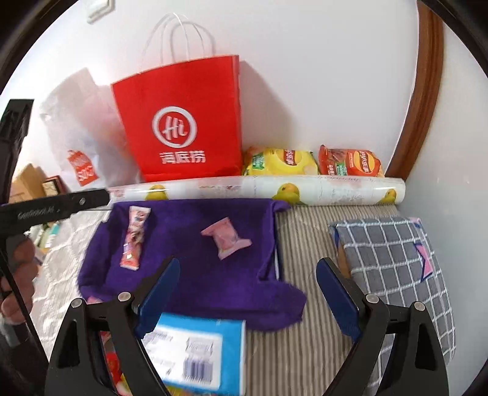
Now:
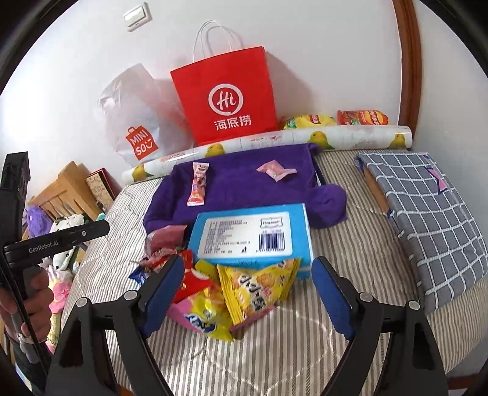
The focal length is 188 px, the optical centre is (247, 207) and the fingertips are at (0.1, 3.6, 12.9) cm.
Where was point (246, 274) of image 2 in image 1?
out of view
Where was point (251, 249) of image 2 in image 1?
[176, 372]
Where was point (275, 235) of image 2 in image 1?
[202, 365]
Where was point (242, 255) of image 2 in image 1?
[167, 377]
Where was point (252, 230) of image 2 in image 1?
[177, 351]
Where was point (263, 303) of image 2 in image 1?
out of view
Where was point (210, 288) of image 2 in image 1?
out of view
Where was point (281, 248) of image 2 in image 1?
[207, 380]
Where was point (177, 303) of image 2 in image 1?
out of view
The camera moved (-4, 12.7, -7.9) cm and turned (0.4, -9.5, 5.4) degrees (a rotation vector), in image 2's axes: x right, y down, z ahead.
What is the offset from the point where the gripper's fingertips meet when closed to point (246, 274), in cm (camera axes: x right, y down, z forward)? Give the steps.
Same point in image 1: out of view, so can't triangulate
Estimated depth ~ 17.9 cm
Right of the camera ~ -0.1 cm
Down from the camera ~ 6.7 cm
Offset = (right, down, depth) - fingertips = (-0.1, 6.7, 17.9) - (0.1, 3.6, 12.9) = (-0.2, 3.1, 5.0) cm
Between the fingers? no
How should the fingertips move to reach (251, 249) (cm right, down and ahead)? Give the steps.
Same point in image 1: (176, 372)
Lens distortion: too large to triangulate
Estimated depth ~ 21.0 cm
Right of the camera = (x - centre x) * depth / focal length = (251 - 247) * 21.0 / 188 = 0.4 cm
Down from the camera = (y - centre y) * depth / focal length = (249 - 207) * 21.0 / 188 = 4.7 cm
Offset = (right, down, depth) - fingertips = (0.4, 4.7, 21.0) - (0.1, 3.6, 12.9) = (0.3, 1.1, 8.1) cm
Between the fingers? no
